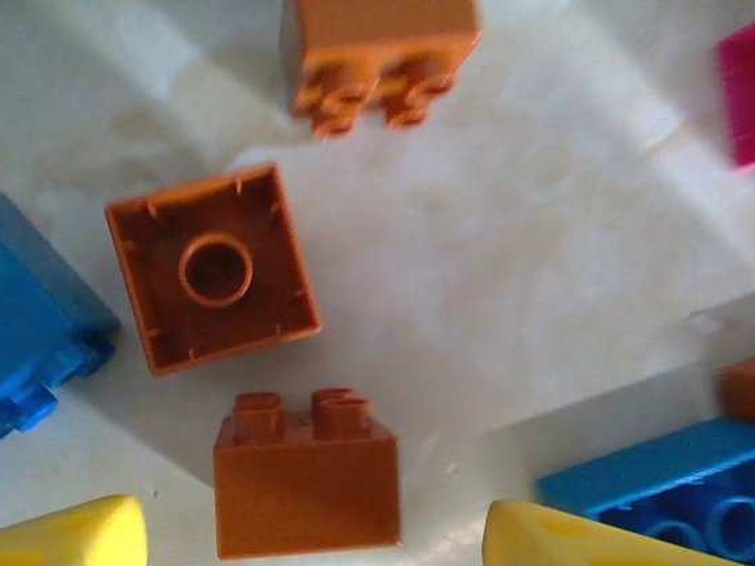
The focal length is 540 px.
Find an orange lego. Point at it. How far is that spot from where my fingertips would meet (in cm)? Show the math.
Where the fingertips would meet: pixel (315, 526), depth ≈ 9.4 cm
Orange lego: pixel (208, 252), depth ≈ 10.1 cm
Forward = object depth - fingertip depth = 10.1 - 9.4 = 0.7 cm
Right of the fingertips ≈ -2.0 cm
Down from the fingertips ≈ -4.9 cm
Straight-line distance = √(forward² + right² + down²) = √(0.7² + (-2.0)² + (-4.9)²) = 5.3 cm
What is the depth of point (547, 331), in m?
0.127
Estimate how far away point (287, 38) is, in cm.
10.5
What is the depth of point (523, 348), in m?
0.126
